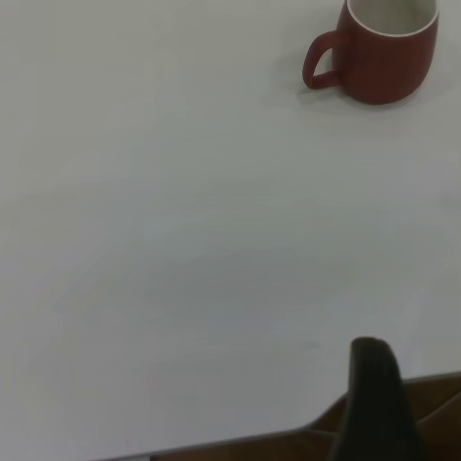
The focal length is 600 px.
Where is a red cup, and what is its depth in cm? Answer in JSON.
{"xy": [382, 43], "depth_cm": 50.3}
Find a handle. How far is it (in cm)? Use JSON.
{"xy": [332, 39], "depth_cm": 52.0}
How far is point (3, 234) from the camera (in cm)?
51.4
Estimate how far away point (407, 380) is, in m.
0.46
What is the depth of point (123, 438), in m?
0.44
